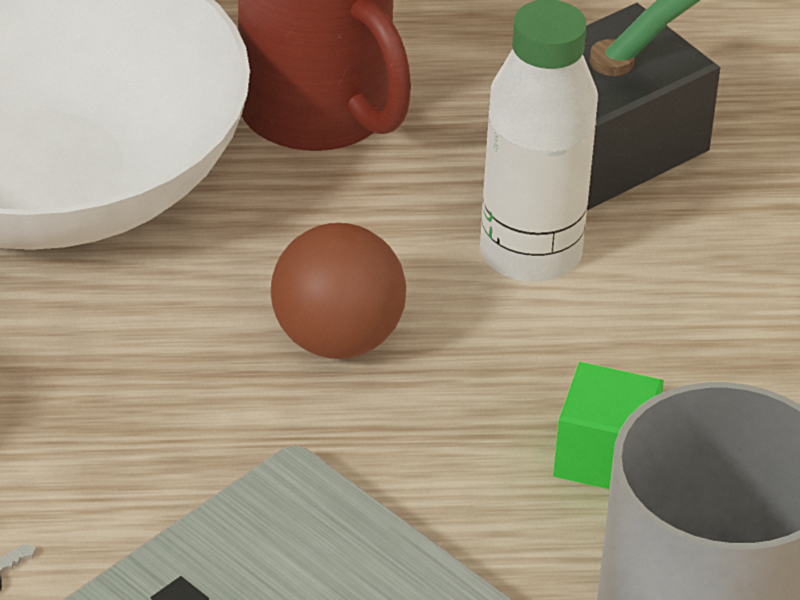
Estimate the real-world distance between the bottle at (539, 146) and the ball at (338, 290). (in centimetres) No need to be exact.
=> 11 cm
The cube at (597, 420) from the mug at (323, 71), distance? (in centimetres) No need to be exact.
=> 23 cm
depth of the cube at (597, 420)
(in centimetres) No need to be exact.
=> 127 cm
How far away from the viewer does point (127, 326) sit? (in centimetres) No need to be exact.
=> 135 cm
